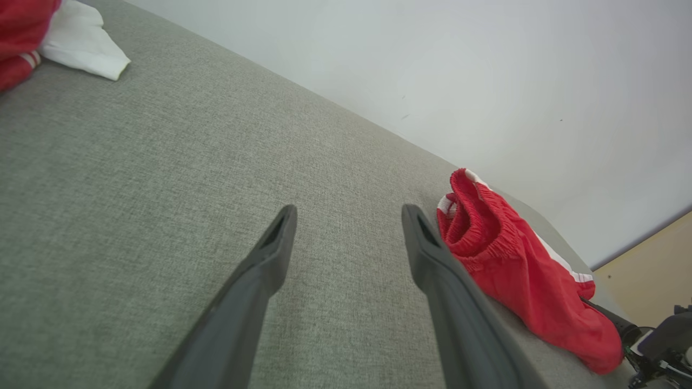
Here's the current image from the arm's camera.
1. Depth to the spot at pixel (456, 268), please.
73 mm.
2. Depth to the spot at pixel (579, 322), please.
225 mm.
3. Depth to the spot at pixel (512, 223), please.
222 mm.
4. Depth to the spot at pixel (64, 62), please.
162 mm.
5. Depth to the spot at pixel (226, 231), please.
149 mm.
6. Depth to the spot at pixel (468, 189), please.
253 mm.
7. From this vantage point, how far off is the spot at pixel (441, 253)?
77 mm.
